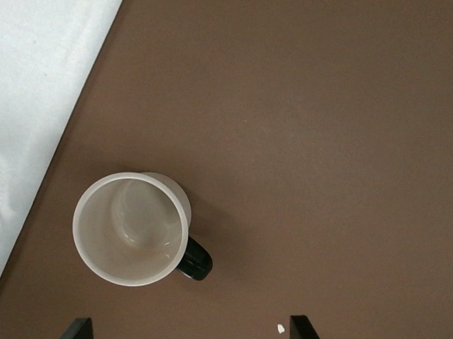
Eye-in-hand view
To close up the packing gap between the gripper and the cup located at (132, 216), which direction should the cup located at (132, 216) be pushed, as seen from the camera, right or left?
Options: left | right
right
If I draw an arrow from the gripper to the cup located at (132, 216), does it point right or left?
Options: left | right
left
